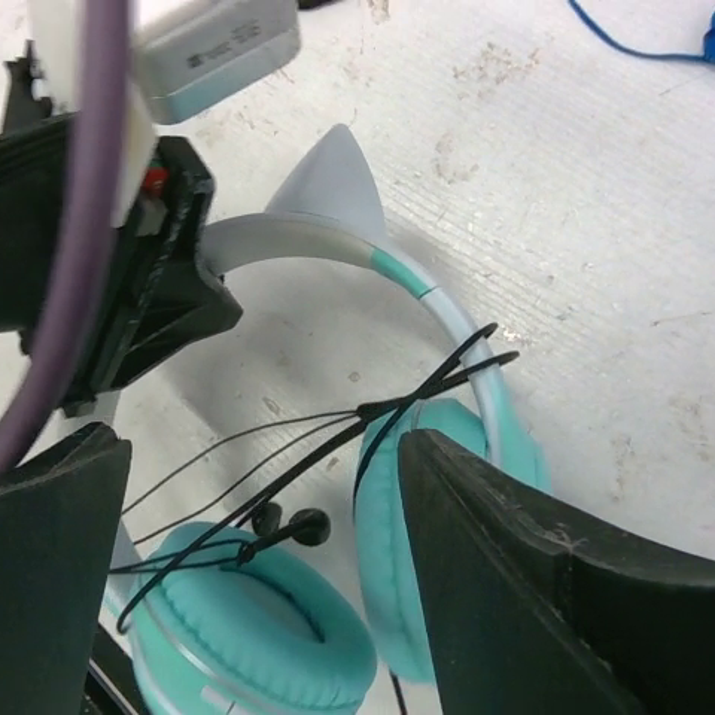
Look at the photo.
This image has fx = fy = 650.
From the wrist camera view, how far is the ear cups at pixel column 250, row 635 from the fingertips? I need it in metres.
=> 0.09 m
